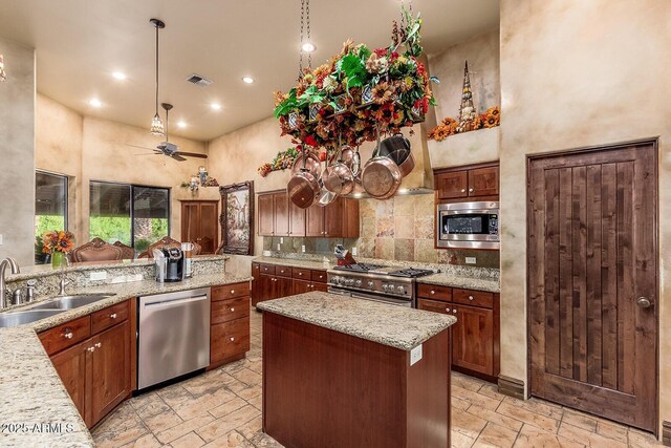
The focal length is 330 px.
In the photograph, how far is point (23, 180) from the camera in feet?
13.2

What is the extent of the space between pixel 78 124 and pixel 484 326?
24.9ft

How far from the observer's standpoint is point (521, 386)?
116 inches

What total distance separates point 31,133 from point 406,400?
5.11 meters

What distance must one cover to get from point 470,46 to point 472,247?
2388 millimetres

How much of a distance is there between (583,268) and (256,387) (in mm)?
3080

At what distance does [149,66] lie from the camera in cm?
454

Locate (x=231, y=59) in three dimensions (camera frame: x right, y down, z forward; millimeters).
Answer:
(-1356, -2139, 4344)

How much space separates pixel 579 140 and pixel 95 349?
13.3 ft

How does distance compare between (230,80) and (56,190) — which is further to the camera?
(56,190)

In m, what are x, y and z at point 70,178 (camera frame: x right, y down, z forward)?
(-4.96, -0.85, 6.27)

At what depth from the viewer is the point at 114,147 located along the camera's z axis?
6.85 m

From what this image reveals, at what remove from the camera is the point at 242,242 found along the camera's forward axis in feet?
23.5

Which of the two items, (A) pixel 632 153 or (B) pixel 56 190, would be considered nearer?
(A) pixel 632 153

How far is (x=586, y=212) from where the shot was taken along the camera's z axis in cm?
273

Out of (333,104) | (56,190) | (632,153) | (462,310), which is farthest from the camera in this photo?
(56,190)

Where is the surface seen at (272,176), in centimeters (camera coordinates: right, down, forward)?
(-120, -89, 633)

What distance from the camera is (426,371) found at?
1.89 meters

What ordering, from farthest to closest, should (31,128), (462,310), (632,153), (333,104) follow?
(31,128) → (462,310) → (632,153) → (333,104)

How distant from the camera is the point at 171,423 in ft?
8.49

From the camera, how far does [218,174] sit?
26.3 feet

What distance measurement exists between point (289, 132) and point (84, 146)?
20.9ft
